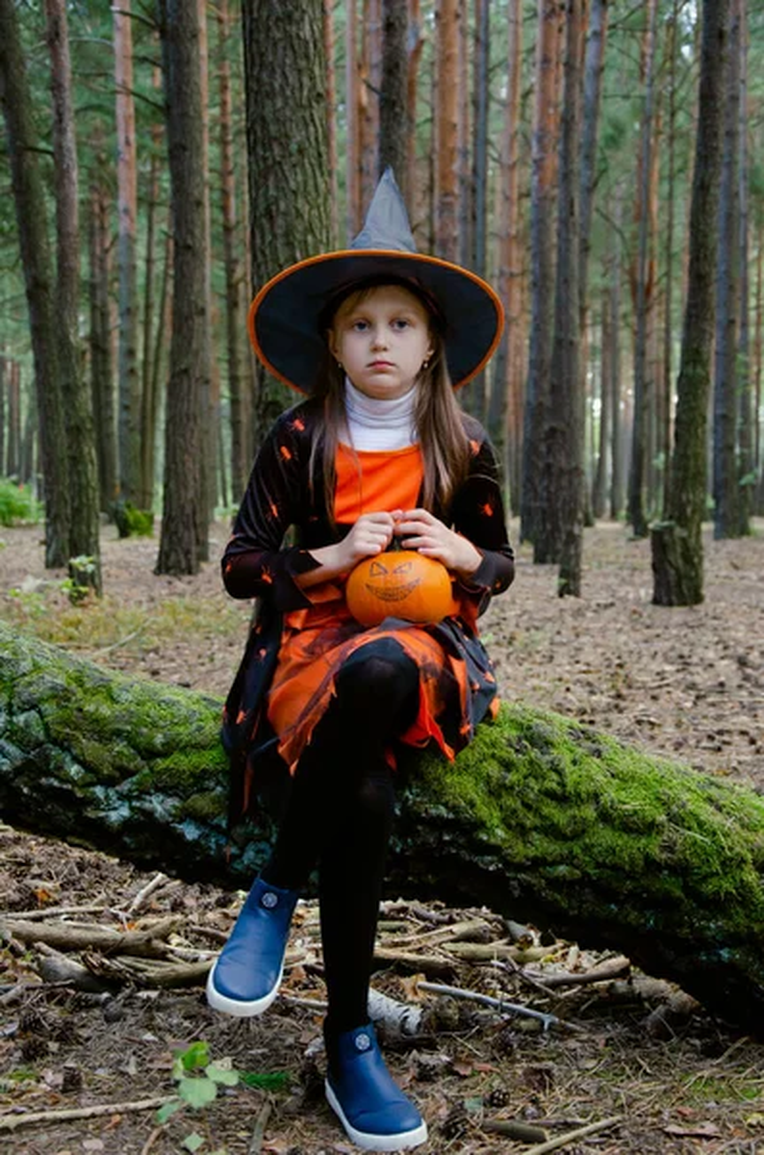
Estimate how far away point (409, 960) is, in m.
3.158
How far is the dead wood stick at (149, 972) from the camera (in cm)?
293.6
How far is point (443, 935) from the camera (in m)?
3.473
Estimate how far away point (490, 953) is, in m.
3.309
